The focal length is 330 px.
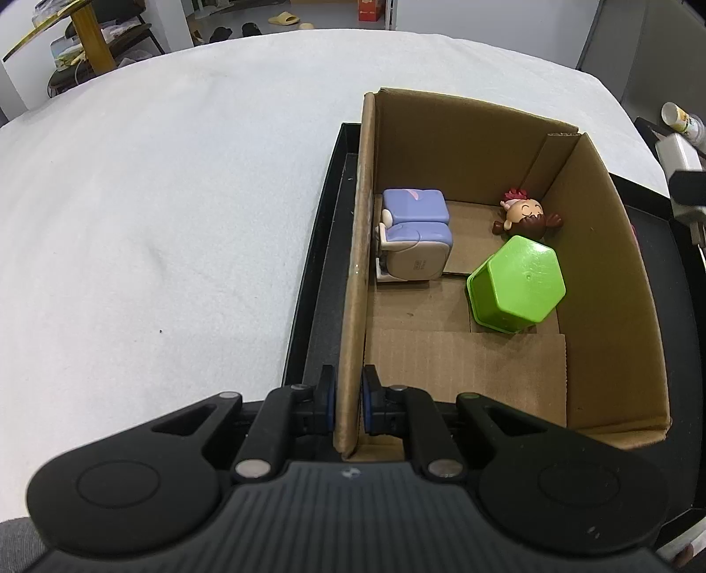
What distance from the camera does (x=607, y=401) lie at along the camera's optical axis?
0.399ft

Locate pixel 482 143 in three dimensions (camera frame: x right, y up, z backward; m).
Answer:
(0.082, 0.091, -0.173)

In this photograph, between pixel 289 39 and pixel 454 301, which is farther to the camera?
pixel 289 39

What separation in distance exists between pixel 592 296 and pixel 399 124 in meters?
0.149

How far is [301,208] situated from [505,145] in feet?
0.494

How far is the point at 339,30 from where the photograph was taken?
417 millimetres

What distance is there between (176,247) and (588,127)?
1.595ft

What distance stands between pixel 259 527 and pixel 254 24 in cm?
202.1

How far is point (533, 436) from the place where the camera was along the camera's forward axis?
62mm

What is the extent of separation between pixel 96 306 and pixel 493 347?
286 mm

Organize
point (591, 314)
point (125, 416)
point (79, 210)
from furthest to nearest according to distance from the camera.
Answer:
point (79, 210)
point (125, 416)
point (591, 314)

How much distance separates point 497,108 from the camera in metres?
0.149

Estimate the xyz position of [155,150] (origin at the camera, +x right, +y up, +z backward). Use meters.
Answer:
(-0.210, 0.156, -0.290)

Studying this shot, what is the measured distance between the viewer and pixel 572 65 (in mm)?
920

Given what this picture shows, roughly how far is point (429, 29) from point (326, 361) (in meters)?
1.416

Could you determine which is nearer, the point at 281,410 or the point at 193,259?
the point at 281,410

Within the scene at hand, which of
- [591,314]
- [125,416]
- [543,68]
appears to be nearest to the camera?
[591,314]

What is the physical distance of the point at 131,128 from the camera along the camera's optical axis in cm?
32.2

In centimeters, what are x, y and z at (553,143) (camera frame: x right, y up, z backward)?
(12.7, 9.2, -15.7)

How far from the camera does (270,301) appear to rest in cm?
20.5

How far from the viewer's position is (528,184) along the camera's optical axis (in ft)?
0.637

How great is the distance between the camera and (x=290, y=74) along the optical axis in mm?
344
